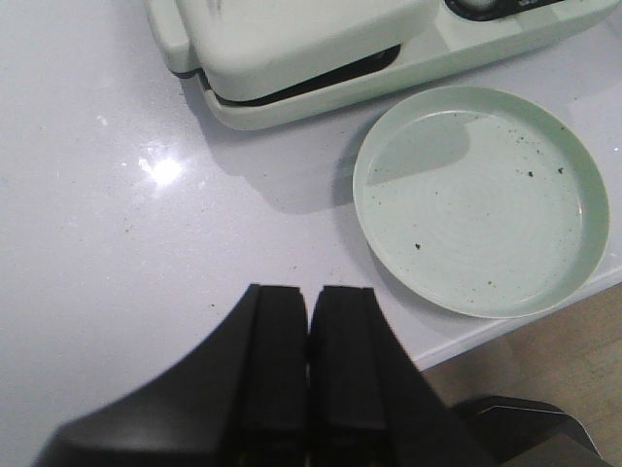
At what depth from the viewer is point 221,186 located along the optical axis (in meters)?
0.371

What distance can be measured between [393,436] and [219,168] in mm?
327

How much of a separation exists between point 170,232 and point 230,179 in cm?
6.1

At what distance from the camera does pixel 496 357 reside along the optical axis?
3.516ft

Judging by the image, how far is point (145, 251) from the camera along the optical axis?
34.9 centimetres

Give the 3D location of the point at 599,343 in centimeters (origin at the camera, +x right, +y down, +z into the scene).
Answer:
(64.8, 29.8, 108.5)

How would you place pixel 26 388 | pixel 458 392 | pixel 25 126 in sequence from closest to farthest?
1. pixel 26 388
2. pixel 25 126
3. pixel 458 392

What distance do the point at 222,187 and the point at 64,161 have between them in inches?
4.92

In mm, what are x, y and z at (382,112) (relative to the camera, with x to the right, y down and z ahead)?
(59, -83, 400)

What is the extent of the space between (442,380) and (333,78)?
0.893 m

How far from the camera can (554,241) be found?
352 millimetres

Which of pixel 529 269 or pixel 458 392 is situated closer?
pixel 529 269

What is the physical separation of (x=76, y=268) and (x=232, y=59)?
0.185 meters

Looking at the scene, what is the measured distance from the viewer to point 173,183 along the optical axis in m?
0.370

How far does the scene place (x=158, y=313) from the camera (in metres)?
0.332

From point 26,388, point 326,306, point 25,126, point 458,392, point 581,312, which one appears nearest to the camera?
point 326,306

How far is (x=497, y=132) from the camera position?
1.269ft

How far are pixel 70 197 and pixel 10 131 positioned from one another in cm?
8.1

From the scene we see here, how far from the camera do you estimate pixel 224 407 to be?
0.225 ft

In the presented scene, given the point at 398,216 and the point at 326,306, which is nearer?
the point at 326,306

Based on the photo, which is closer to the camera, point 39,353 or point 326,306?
point 326,306

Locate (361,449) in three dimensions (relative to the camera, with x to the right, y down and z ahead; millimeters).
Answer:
(7, 35, 70)

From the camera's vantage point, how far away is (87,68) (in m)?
0.410
